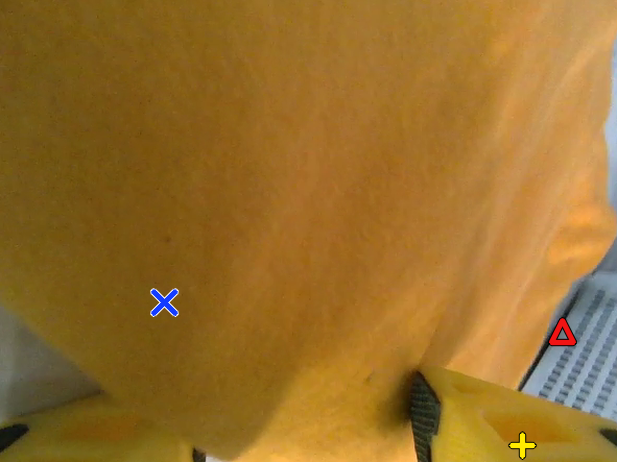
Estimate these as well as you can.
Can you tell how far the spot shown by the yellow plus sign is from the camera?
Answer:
The spot shown by the yellow plus sign sits about 6.0 cm away.
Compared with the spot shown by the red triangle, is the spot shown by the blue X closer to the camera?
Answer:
yes
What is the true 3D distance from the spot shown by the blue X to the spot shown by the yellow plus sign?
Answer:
About 5.8 cm apart.
